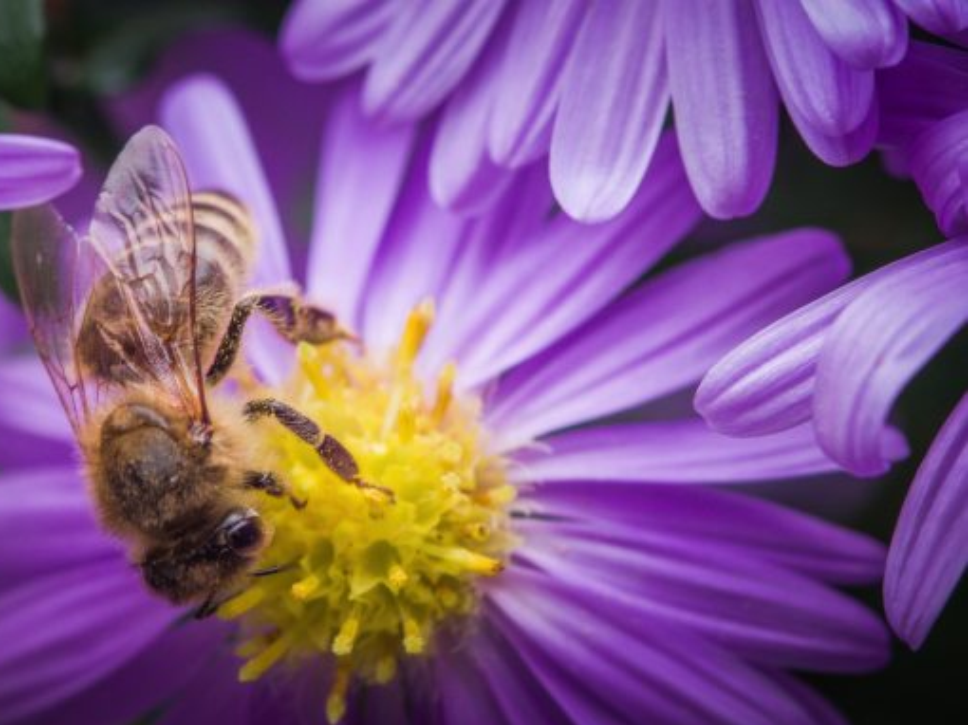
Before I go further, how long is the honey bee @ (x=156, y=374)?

1.4 centimetres

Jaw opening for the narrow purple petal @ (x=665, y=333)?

0.3 centimetres

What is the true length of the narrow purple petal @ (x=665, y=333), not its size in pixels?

1.2 centimetres

